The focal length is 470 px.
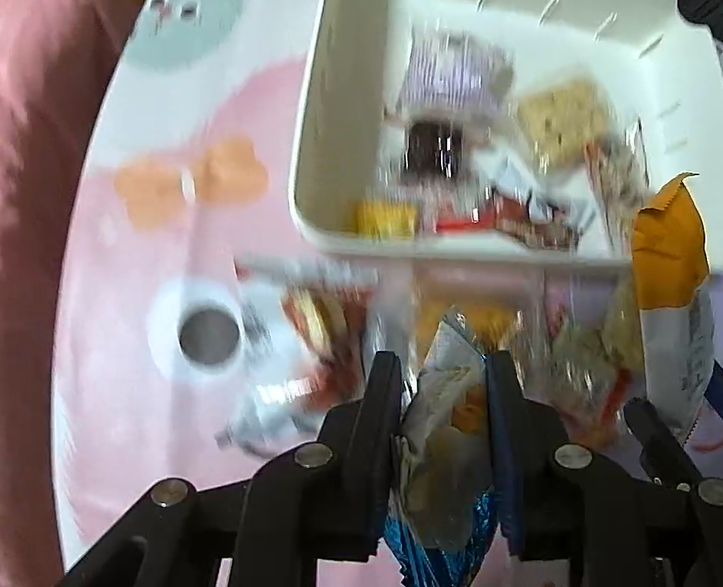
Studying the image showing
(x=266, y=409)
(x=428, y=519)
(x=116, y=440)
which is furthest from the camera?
(x=116, y=440)

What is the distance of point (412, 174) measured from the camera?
306 millimetres

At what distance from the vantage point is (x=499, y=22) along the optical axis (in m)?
0.34

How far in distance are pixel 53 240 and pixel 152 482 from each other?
0.39m

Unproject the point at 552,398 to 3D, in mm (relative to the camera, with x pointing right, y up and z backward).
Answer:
(127, -74, -298)

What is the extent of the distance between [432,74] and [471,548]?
0.28 metres

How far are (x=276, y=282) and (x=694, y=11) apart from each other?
879 millimetres

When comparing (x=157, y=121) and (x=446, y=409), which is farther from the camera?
(x=157, y=121)

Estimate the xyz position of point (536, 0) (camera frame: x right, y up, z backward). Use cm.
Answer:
(14.2, 24.8, -32.4)

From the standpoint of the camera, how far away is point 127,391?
286mm

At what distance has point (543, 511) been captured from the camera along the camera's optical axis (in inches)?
2.67

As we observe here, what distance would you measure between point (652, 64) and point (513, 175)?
0.693 ft

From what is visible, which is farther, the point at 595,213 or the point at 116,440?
the point at 595,213

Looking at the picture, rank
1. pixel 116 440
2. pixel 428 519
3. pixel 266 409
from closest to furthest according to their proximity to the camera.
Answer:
1. pixel 428 519
2. pixel 266 409
3. pixel 116 440

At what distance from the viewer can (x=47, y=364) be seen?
524 millimetres

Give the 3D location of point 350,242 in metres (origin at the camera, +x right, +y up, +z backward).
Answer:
(-0.005, 0.024, -0.223)

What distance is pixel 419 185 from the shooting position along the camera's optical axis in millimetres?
309

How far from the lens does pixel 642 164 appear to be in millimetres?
333

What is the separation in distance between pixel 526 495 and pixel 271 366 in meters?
0.20

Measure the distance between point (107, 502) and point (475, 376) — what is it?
0.30 metres

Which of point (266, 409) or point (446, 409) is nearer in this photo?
point (446, 409)

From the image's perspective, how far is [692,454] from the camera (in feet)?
1.06

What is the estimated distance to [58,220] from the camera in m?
0.52
